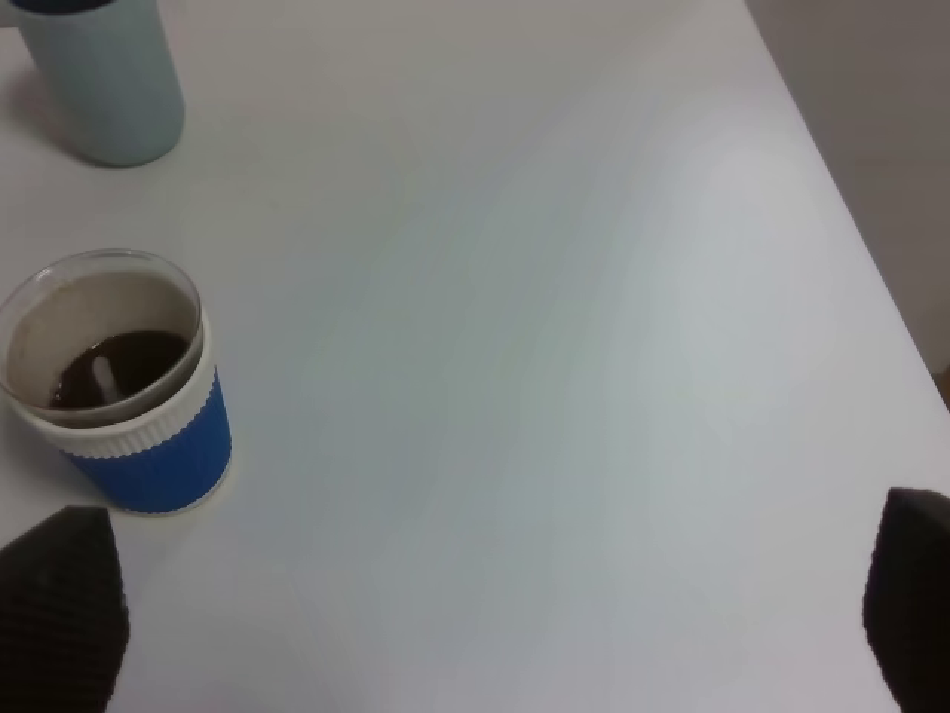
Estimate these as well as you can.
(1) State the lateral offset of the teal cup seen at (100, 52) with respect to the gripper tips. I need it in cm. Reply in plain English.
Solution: The off-center distance of the teal cup seen at (100, 52) from the gripper centerline is 17.4 cm left.
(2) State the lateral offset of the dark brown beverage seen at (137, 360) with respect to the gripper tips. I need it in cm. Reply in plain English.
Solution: The off-center distance of the dark brown beverage seen at (137, 360) from the gripper centerline is 12.2 cm left.
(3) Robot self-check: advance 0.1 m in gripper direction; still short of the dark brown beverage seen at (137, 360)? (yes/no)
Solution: Yes.
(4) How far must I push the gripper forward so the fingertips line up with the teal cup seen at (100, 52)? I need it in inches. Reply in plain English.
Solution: The remaining forward travel before the fingers are even with the teal cup seen at (100, 52) is 14.6 in.
